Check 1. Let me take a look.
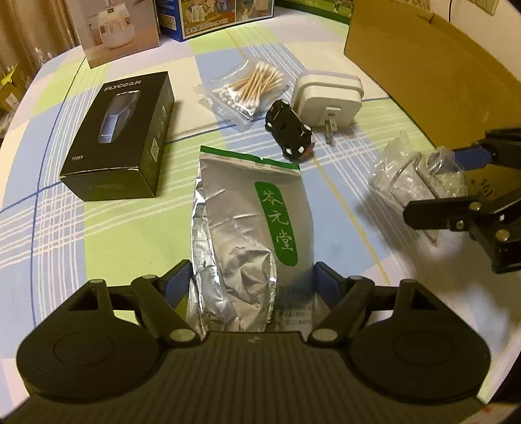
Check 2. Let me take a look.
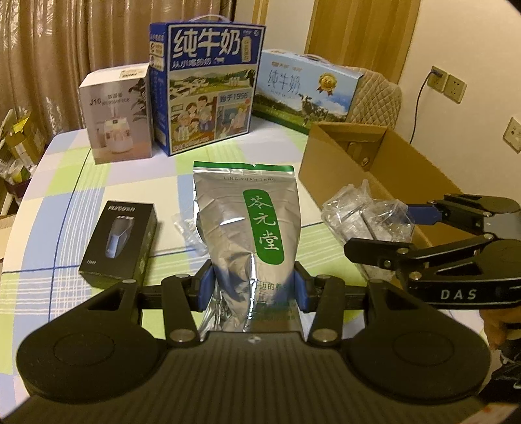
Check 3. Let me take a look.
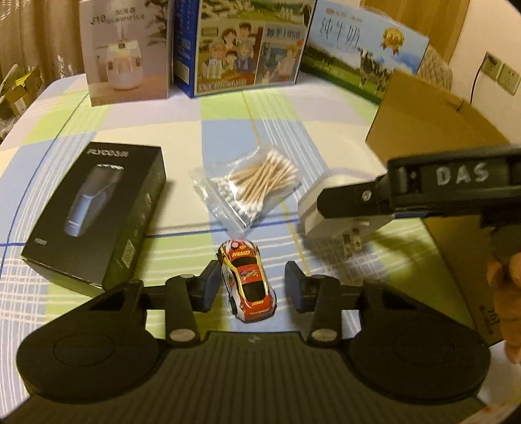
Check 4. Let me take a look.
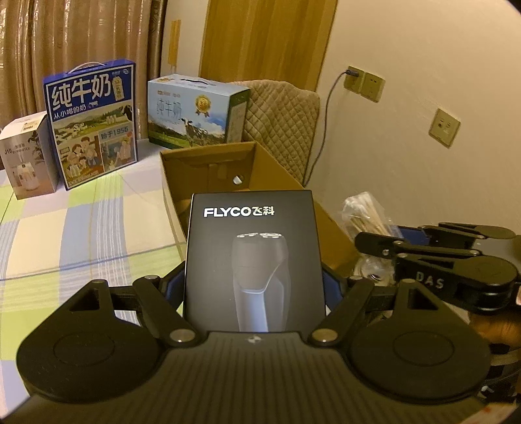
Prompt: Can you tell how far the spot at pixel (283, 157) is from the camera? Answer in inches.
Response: 38.3 inches

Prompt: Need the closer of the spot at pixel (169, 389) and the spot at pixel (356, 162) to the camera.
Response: the spot at pixel (169, 389)

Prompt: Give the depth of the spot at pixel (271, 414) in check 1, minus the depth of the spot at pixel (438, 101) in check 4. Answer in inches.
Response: -18.7 inches

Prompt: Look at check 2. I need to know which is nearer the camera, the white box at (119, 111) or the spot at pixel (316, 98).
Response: the white box at (119, 111)

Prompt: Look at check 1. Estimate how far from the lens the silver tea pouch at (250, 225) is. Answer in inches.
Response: 5.1 inches

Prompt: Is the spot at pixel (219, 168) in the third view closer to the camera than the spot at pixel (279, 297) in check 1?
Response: nope

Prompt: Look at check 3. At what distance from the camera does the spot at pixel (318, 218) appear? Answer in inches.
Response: 6.2 inches

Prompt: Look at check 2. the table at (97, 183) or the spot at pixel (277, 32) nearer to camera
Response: the table at (97, 183)

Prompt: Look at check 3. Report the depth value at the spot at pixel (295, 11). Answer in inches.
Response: 12.1 inches

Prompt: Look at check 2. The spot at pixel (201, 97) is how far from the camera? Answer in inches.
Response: 17.6 inches

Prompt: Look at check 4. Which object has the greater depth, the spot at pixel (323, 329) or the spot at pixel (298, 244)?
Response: the spot at pixel (298, 244)

